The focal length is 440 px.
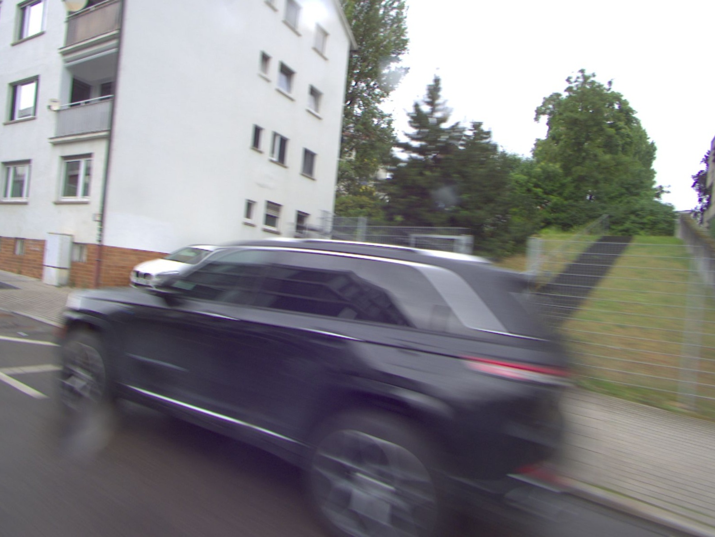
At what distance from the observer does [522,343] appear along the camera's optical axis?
7.64ft

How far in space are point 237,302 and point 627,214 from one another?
118ft

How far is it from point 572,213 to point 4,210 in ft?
112

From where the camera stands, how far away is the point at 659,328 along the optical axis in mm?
10772

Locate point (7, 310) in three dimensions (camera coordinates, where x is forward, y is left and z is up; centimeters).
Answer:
(879, 723, -84)

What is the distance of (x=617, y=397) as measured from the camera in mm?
7642

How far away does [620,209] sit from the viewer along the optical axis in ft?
111

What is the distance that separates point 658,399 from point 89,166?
16.7m

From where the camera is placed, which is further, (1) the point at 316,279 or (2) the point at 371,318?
(1) the point at 316,279

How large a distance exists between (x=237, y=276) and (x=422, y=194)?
10.0 metres

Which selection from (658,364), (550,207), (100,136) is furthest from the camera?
(550,207)

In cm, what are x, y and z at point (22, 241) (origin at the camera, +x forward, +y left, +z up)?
(1462, 1147, 89)

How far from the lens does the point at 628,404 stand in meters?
7.22

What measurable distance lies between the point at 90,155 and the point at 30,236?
12.5 ft

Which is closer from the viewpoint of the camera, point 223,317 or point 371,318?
point 371,318

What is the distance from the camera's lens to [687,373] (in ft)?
28.5

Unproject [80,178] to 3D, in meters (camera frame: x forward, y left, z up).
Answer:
(13.06, 8.39, 2.61)

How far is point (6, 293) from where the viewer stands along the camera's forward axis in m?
10.4

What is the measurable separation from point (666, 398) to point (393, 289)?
24.4ft

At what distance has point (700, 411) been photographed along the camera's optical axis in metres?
7.36

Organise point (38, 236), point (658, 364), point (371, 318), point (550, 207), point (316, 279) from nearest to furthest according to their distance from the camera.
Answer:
point (371, 318), point (316, 279), point (658, 364), point (38, 236), point (550, 207)

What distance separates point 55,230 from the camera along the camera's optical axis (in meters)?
13.4

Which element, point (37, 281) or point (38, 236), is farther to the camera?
point (38, 236)
